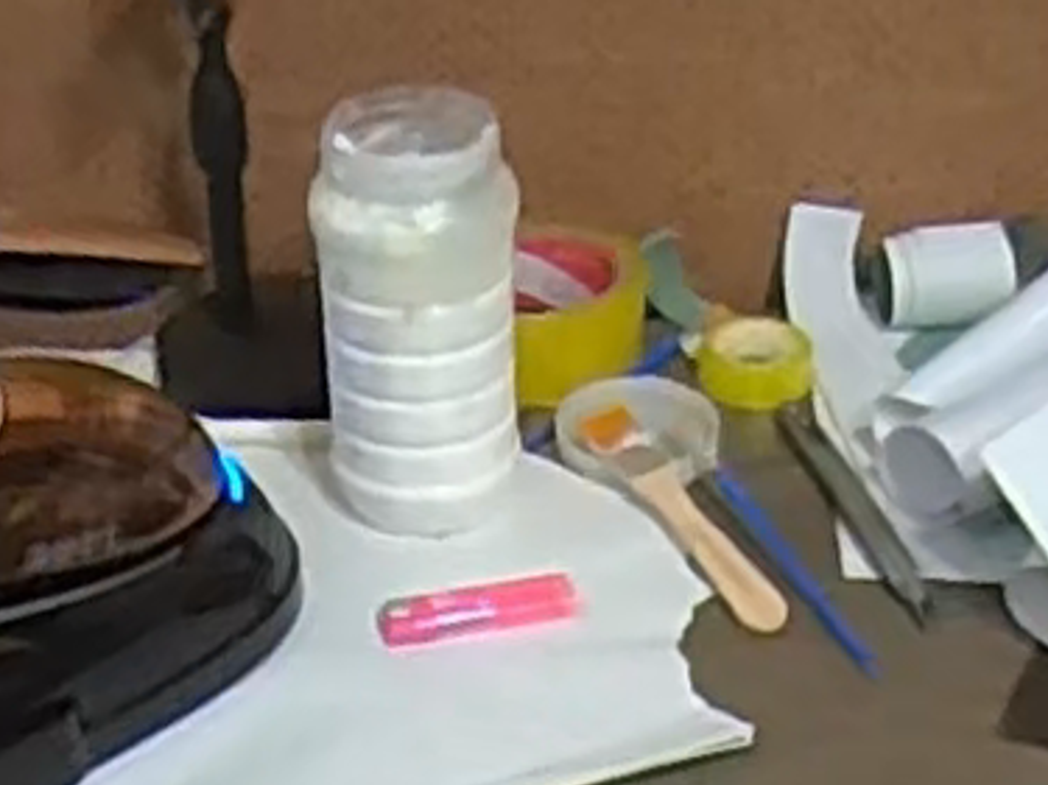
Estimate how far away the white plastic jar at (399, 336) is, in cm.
77.9
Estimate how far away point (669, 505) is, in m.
0.79
